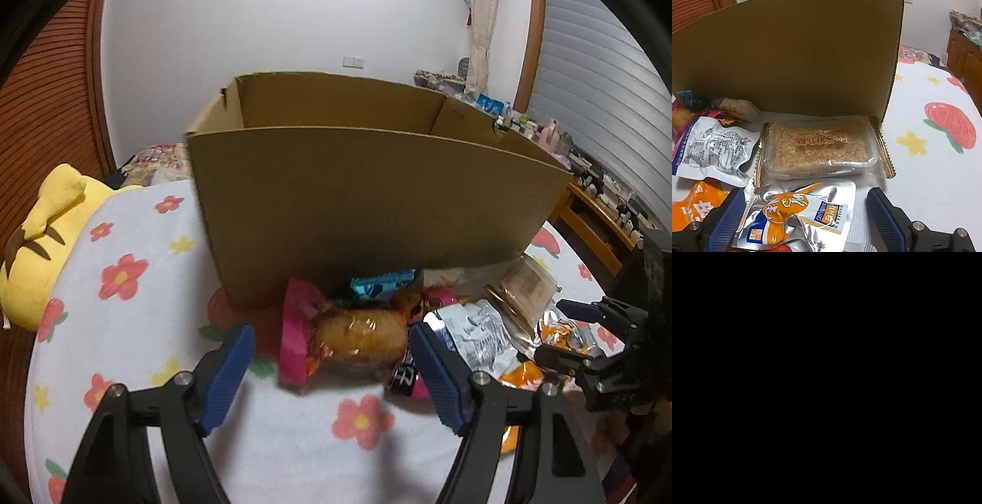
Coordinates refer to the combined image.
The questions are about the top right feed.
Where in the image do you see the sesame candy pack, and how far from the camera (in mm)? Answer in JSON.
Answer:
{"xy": [821, 148], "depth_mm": 123}

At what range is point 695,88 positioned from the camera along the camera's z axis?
0.581 feet

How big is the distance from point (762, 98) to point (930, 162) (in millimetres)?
180

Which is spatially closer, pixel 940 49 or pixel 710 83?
pixel 710 83

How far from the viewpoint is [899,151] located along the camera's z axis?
14.7cm

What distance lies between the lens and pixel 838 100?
157 mm

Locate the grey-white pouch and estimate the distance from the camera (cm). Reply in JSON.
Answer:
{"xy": [714, 148], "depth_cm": 12.3}

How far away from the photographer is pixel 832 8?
0.096m

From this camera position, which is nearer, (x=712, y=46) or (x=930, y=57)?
(x=712, y=46)

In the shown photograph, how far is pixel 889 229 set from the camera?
0.074 meters

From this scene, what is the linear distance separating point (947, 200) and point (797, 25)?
180 mm

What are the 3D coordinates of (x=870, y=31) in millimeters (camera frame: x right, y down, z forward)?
(32, -65, 104)

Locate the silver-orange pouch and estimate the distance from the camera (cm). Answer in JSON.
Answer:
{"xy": [799, 216], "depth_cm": 8.4}

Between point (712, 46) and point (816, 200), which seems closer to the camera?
point (816, 200)

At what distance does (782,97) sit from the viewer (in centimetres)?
16.7

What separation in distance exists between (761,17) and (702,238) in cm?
14.4

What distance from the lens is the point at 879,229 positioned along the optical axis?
0.086m

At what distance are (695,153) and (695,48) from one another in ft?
0.360

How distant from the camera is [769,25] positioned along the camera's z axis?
0.110 m

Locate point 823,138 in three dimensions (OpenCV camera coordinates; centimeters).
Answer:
(-0.3, 0.9, 13.0)
